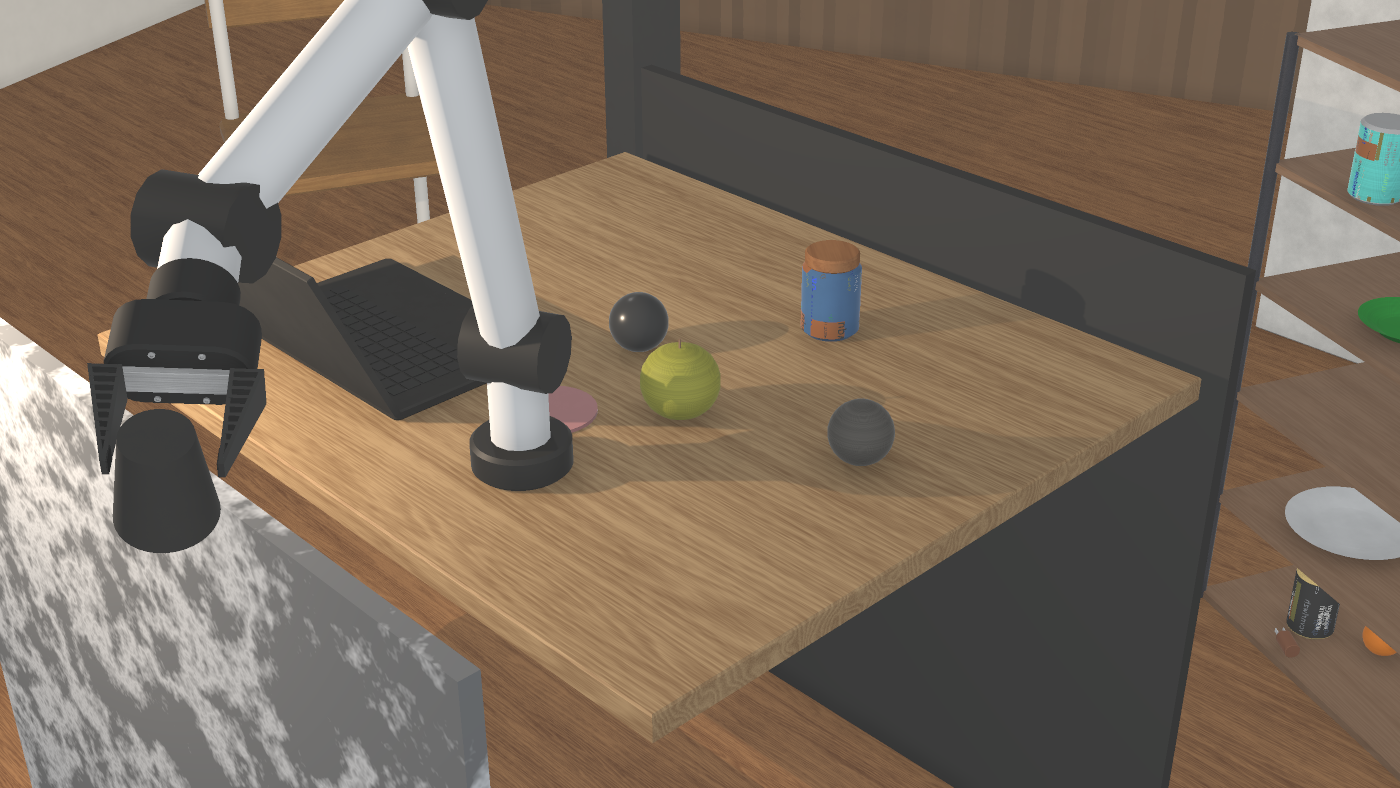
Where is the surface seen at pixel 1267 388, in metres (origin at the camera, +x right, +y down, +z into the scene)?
(0.888, -0.009, 2.707)

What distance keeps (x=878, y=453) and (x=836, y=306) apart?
0.283 m

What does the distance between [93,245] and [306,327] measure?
2.606 m

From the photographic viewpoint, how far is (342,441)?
1764 millimetres

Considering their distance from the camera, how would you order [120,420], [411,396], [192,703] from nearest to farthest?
[120,420]
[192,703]
[411,396]

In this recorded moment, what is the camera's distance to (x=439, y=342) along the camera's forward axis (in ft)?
6.316

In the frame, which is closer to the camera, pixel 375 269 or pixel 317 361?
pixel 317 361

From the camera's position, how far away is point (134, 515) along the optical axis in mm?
1145

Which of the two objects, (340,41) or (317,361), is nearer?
(340,41)

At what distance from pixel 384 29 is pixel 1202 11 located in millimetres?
3999

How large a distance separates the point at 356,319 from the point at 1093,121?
10.894 feet

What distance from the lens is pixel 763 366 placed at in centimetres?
190.1

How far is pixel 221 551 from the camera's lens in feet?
4.681

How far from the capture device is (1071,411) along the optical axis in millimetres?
1812

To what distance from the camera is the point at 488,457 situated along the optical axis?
5.481 feet

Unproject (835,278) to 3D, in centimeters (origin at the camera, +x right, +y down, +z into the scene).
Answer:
(14.9, -12.7, 190.7)

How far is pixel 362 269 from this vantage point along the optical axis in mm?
2095
